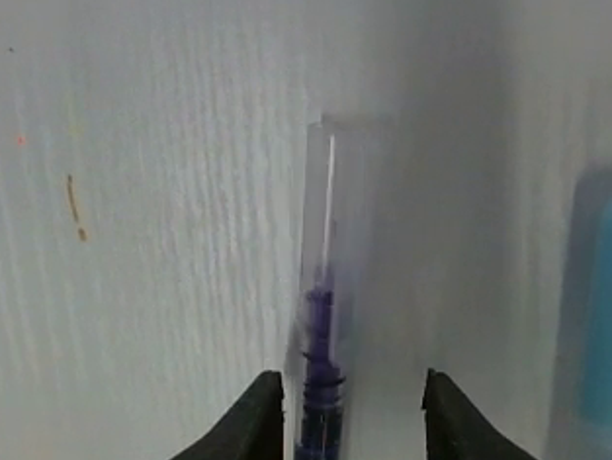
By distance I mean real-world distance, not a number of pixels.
Please determine how far apart pixel (200, 345) and pixel (546, 304) are. Roughly is fine. Use a full sentence.
The straight-line distance between pixel (200, 345) and pixel (546, 304) is 7 cm.
What's the length of the vector from pixel (523, 138) to pixel (435, 212)? Roughly is fine. Use a full sentence.
The 3D distance between pixel (523, 138) and pixel (435, 212) comes to 2 cm.
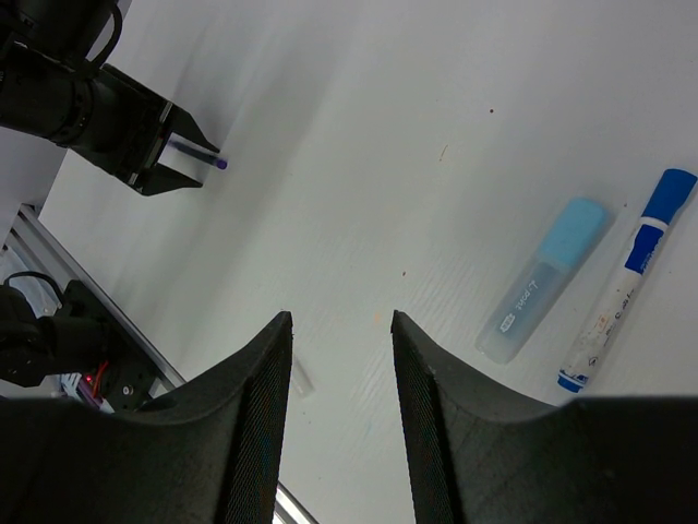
Please determine how far apart pixel (430, 399) and pixel (461, 486) are. Roughly is fine. Use a full sentence.
The straight-line distance between pixel (430, 399) and pixel (461, 486) is 2 cm.
What's the length of the vector from pixel (168, 212) to pixel (310, 38)? Roughly is fine. Use a full sentence.
The 3D distance between pixel (168, 212) and pixel (310, 38) comes to 24 cm.
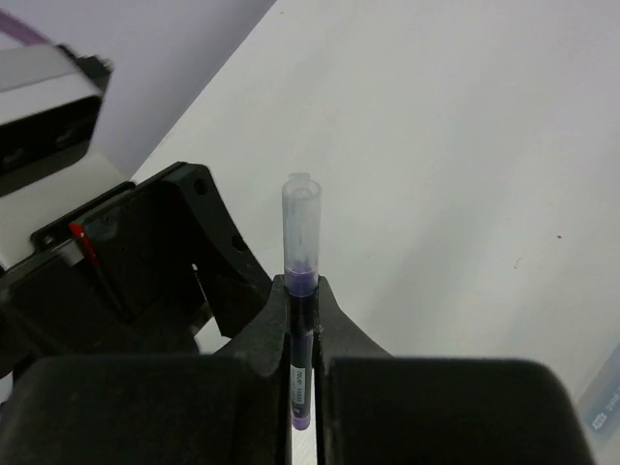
Please determine how far apart pixel (573, 169) and pixel (161, 243) are. Roughly is fine. Use a full sentence.
The straight-line distance between pixel (573, 169) and pixel (161, 243) is 39 cm.
What's the length of the vector from pixel (426, 191) to pixel (84, 157)? Roughly is fine. Use a full sentence.
The 3D distance between pixel (426, 191) and pixel (84, 157) comes to 34 cm.
